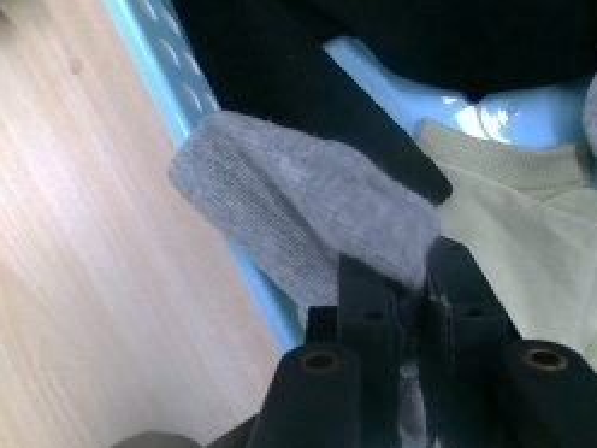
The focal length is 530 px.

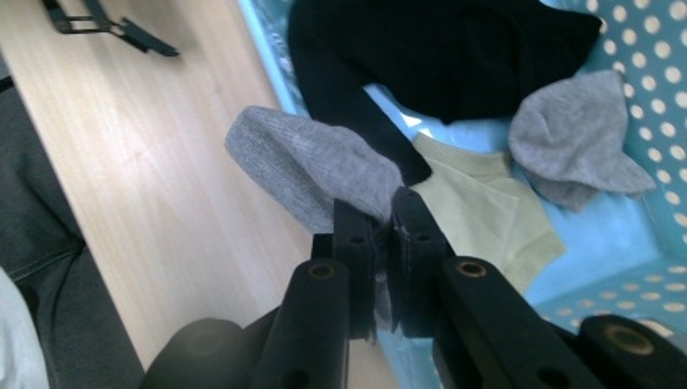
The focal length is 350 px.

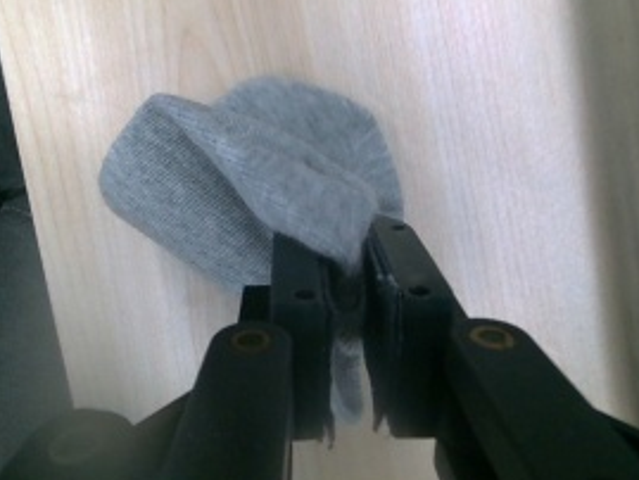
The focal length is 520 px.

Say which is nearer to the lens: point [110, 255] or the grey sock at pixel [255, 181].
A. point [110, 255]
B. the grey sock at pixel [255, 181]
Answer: B
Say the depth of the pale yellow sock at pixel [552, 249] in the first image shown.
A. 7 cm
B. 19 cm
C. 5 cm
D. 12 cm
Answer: B
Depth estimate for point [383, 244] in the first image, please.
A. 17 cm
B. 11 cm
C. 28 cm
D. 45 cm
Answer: B
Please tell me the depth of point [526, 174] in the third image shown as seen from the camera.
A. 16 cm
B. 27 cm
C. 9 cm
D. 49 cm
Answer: A
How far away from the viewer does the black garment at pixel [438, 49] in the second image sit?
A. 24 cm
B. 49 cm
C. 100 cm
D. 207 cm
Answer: A
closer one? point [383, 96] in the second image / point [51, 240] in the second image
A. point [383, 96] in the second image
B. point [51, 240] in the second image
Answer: A
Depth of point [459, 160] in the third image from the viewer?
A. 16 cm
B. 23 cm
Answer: A
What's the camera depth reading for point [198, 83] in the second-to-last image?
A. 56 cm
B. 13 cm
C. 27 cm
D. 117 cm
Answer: C
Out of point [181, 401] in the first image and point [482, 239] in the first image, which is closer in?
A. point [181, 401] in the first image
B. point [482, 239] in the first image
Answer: B
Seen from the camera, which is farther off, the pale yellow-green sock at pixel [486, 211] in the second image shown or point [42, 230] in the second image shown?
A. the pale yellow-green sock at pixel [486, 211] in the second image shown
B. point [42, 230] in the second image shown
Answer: B
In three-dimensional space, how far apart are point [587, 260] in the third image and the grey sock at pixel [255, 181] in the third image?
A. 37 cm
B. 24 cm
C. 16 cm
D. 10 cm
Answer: D
